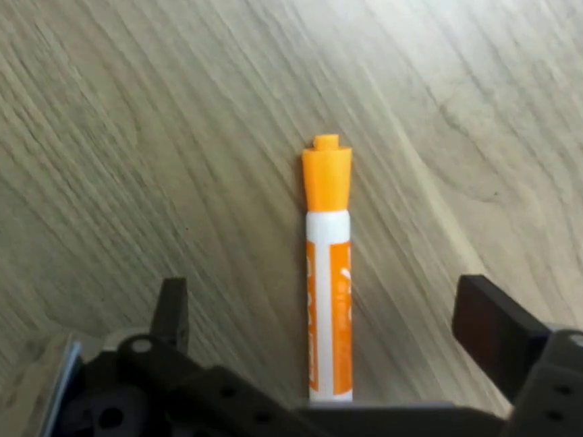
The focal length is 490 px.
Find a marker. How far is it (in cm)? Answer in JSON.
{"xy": [326, 159], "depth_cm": 18.7}
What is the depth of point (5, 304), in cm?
23.0
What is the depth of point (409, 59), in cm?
18.5
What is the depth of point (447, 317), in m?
0.208
